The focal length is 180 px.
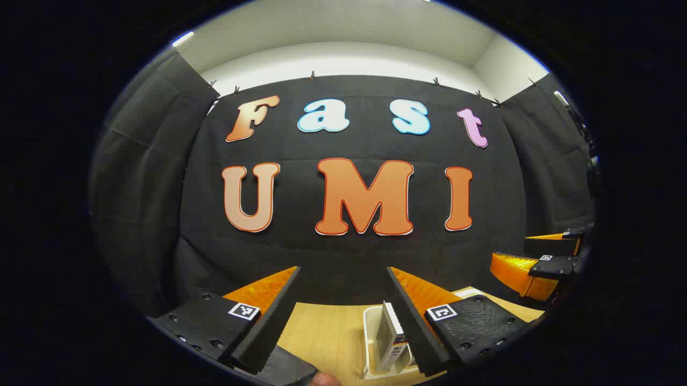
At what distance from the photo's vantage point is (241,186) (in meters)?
0.644

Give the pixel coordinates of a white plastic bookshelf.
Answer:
(370,336)

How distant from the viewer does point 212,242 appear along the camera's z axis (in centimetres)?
62.5

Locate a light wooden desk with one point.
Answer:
(322, 332)

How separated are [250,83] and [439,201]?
1.211 m

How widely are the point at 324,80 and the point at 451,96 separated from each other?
740 mm

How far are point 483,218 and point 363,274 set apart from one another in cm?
66.9

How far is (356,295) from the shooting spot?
642 mm

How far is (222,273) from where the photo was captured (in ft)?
2.035

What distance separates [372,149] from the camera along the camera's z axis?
659 mm

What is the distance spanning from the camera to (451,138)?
677 mm

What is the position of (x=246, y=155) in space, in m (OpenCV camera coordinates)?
(-0.421, -0.201, 0.650)

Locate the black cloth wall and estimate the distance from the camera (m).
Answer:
[349,257], 0.644 m

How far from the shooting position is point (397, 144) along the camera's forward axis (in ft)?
2.177

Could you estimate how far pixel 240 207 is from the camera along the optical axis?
63.8cm

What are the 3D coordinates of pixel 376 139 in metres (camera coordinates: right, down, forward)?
(0.140, -0.265, 0.664)
